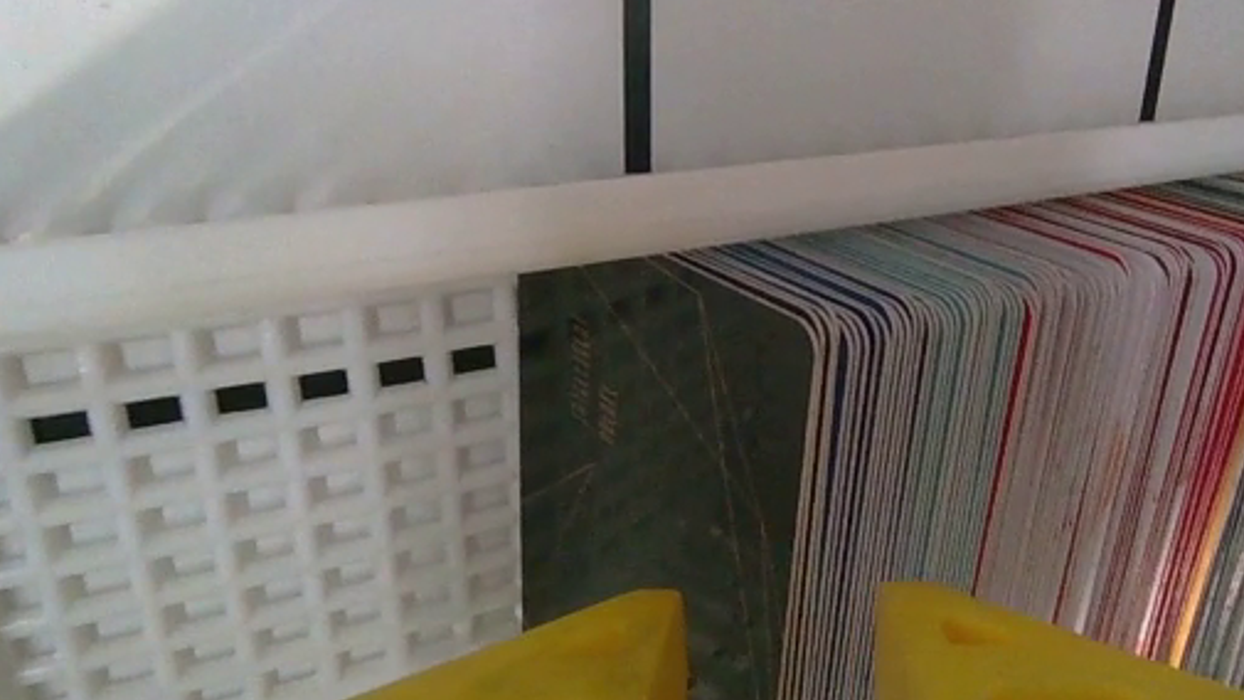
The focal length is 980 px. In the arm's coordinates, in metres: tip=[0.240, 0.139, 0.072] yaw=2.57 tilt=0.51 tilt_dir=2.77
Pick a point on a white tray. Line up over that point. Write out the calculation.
White tray: pixel (237, 467)
Spot straight below the gripper: (734, 583)
Error right in the image ≈ -0.045 m
Error up in the image ≈ 0.000 m
Image right, in the arm's axes = (cos(yaw), sin(yaw)) = (cos(2.57), sin(2.57)) = (-0.841, 0.541)
Image up, in the arm's axes = (-sin(yaw), cos(yaw)) = (-0.541, -0.841)
Move = error right × image right + error up × image up = -0.045 × (-0.841, 0.541) + 0.000 × (-0.541, -0.841) = (0.038, -0.024) m
New position = tip + move = (0.240, 0.139) + (0.038, -0.024) = (0.278, 0.115) m
Length of the move = √(0.038² + (-0.024)²) = 0.045 m
Lined up to begin with (within 0.02 m)? 0.045 ≥ 0.02, so no
